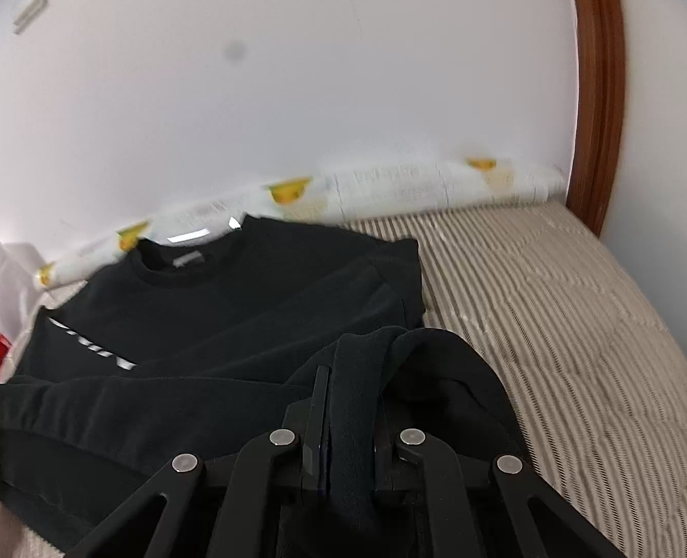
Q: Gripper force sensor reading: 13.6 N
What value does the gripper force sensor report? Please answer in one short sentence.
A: The gripper force sensor reports 13.6 N.
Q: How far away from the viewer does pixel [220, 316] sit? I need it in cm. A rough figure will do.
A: 26 centimetres
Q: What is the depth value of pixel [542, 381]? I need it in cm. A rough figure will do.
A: 18 centimetres
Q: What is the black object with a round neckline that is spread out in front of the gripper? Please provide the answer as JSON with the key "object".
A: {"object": "shirt"}
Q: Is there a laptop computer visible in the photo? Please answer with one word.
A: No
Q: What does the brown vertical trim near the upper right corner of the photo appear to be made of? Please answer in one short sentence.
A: The brown trim appears to be made of wood.
